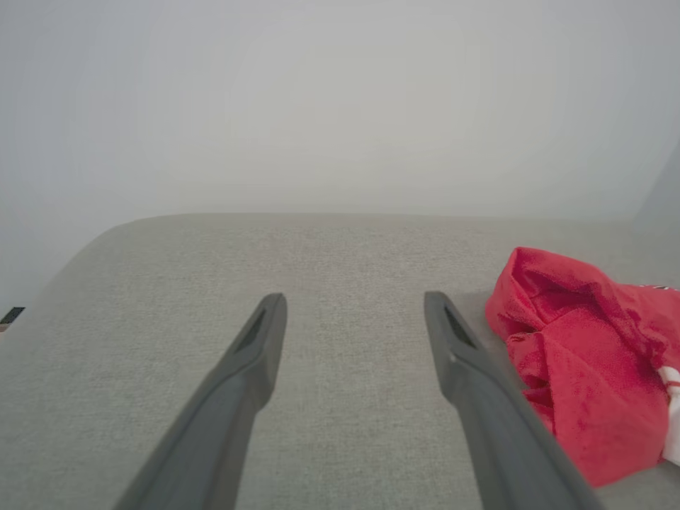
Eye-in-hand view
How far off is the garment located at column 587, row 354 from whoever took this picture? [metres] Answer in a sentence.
The estimated depth of the garment located at column 587, row 354 from the camera is 0.212m.
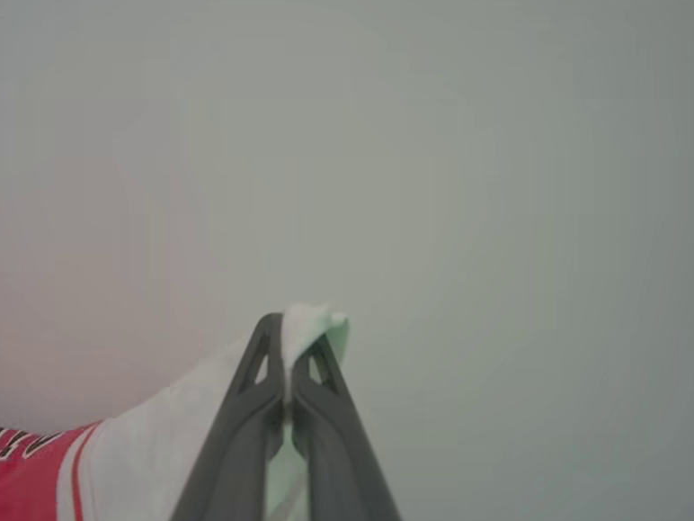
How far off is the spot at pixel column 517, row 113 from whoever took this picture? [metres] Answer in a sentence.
The estimated depth of the spot at pixel column 517, row 113 from the camera is 0.201m.
